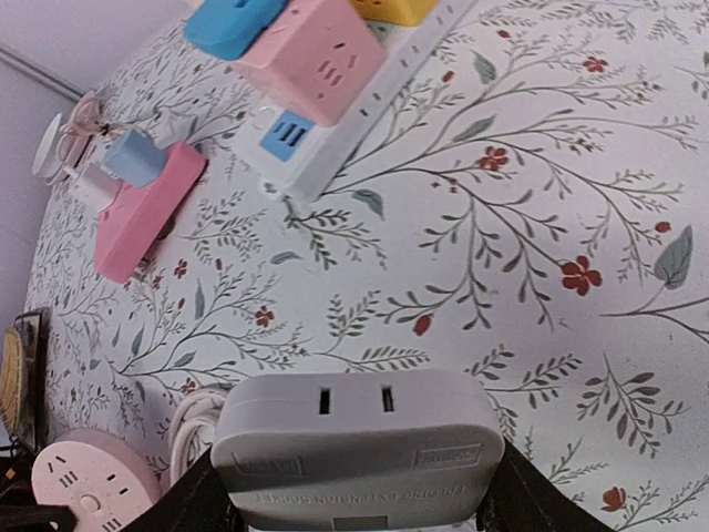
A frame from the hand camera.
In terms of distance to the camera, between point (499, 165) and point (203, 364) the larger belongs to point (203, 364).
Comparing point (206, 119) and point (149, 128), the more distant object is point (149, 128).
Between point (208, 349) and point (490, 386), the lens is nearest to point (490, 386).
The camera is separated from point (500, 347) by 16.1 cm.
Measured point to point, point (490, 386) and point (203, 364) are 19.0 cm apart.
